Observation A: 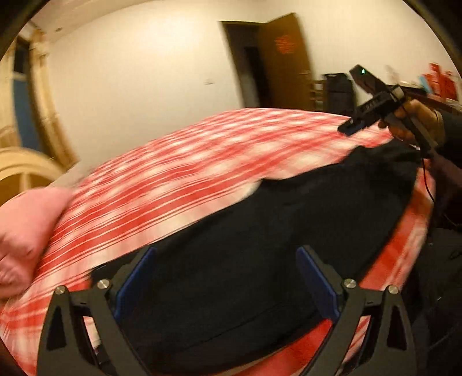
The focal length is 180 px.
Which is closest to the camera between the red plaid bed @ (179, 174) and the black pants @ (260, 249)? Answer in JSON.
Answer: {"answer": "black pants"}
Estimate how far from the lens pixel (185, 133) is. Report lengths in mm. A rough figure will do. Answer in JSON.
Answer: {"answer_mm": 1101}
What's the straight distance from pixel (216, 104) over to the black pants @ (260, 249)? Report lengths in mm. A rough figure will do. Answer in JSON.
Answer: {"answer_mm": 2534}
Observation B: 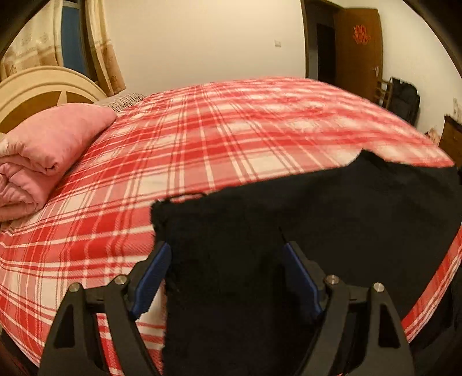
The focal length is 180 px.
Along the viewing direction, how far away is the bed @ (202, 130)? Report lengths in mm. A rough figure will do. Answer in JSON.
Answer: {"answer_mm": 373}
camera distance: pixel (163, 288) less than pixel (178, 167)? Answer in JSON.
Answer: {"answer": true}
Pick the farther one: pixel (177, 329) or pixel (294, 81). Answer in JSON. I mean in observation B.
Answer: {"answer": "pixel (294, 81)"}
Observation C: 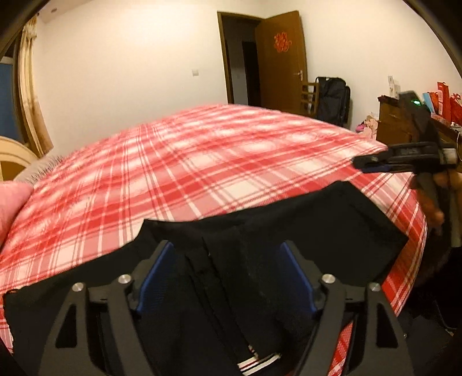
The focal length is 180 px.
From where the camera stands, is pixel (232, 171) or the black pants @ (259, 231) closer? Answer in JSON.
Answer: {"answer": "black pants @ (259, 231)"}
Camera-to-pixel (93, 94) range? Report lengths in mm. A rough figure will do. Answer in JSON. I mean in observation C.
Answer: {"answer_mm": 1385}
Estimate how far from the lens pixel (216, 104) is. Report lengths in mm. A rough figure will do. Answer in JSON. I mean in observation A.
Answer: {"answer_mm": 2308}
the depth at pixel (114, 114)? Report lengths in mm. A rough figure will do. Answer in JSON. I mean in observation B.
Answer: {"answer_mm": 616}
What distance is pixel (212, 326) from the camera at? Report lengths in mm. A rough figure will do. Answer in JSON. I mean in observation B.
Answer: {"answer_mm": 93}
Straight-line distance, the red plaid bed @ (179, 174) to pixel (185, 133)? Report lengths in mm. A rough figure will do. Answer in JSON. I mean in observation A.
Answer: {"answer_mm": 707}
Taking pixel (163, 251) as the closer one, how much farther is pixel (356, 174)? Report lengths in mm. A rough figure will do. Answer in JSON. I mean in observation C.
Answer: {"answer_mm": 212}
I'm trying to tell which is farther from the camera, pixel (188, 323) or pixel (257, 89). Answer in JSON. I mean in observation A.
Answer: {"answer": "pixel (257, 89)"}
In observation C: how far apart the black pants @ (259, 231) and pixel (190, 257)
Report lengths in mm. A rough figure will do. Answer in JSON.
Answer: {"answer_mm": 85}
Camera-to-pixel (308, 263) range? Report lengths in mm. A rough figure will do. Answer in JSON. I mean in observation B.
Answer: {"answer_mm": 84}
